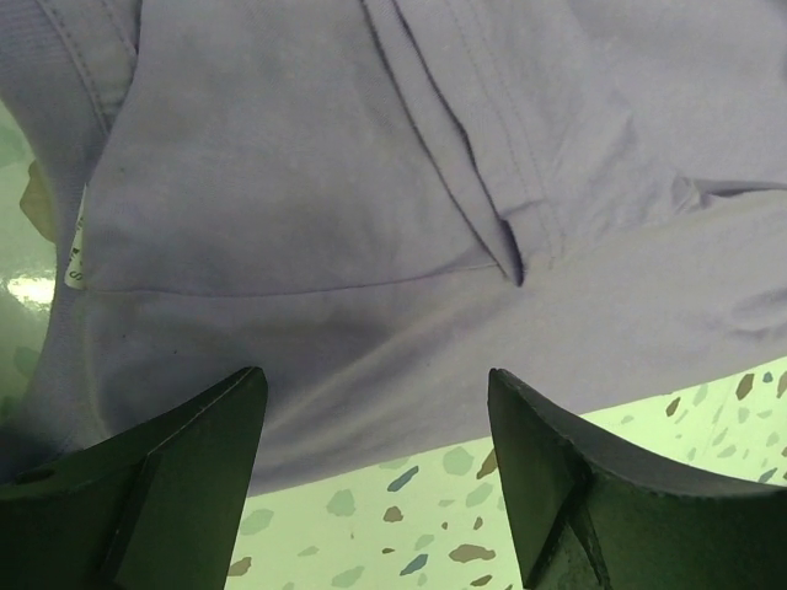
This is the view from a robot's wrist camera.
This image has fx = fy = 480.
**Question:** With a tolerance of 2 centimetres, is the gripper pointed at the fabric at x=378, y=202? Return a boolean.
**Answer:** False

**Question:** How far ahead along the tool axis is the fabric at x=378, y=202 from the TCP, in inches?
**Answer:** 1.9

